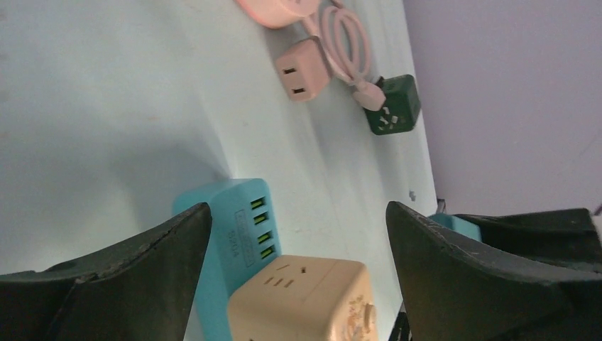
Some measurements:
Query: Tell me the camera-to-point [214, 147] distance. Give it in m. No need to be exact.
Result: ~0.20 m
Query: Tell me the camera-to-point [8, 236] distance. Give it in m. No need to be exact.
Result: ~0.11 m
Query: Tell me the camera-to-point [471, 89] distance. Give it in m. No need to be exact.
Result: ~0.63 m
